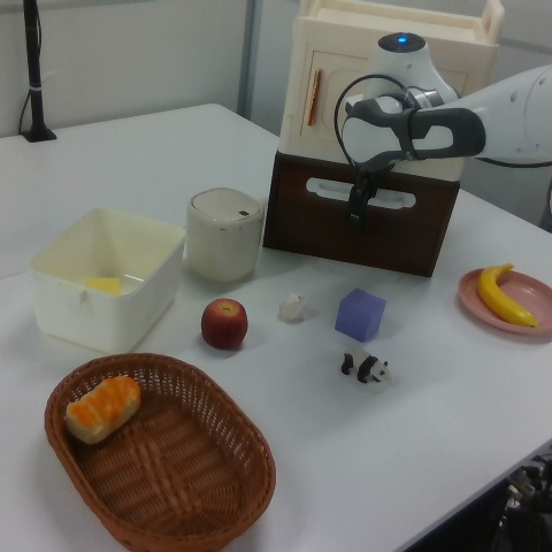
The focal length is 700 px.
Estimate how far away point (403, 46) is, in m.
1.008
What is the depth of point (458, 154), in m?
0.854
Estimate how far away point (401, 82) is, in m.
1.025
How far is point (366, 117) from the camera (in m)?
0.968
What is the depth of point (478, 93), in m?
0.836
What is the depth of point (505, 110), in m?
0.799
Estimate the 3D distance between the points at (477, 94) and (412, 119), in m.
0.087
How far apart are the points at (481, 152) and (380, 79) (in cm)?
25.9
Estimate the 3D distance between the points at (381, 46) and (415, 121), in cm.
19.0
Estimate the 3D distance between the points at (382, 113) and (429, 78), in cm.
10.8
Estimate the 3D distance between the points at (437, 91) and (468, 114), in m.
0.186
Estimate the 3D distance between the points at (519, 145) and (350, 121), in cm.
25.8
